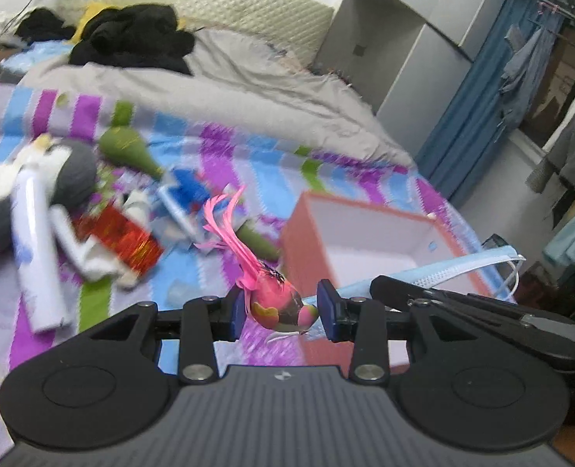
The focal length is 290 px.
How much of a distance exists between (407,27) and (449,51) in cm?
41.5

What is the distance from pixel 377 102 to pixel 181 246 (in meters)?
1.975

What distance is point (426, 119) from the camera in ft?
7.026

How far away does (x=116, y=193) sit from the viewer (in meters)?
0.453

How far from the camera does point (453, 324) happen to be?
0.263 feet

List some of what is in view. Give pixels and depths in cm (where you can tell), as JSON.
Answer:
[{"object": "mask", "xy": [452, 271]}, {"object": "red shiny packet", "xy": [122, 238], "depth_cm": 35.7}, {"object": "white spray bottle", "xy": [32, 238]}, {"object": "grey duvet", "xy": [227, 87]}, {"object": "pink feathered toy bird", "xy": [276, 304], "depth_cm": 12.8}, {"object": "green plush", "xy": [130, 149], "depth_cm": 50.7}]

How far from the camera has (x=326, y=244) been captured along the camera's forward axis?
57.3cm

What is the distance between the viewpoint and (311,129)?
2.614 ft

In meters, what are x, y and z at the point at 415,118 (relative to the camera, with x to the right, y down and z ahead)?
(1.052, -0.932, 2.088)

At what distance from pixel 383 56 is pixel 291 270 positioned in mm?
2051

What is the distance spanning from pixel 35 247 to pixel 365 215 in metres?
0.538

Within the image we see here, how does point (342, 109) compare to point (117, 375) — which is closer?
point (117, 375)

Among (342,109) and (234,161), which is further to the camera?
(342,109)

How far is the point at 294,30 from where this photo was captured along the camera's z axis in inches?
64.99

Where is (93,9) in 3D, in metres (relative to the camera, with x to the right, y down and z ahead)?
(-1.110, -1.259, 1.000)

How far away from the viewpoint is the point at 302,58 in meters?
1.828

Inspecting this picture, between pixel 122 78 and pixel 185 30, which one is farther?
pixel 185 30

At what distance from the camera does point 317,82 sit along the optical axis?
1172mm
